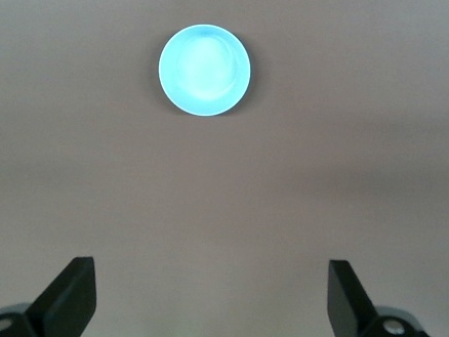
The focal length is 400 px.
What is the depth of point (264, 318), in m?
0.657
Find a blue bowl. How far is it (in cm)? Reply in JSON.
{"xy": [205, 70], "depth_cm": 56.1}
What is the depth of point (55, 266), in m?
0.630
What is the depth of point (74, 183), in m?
0.597
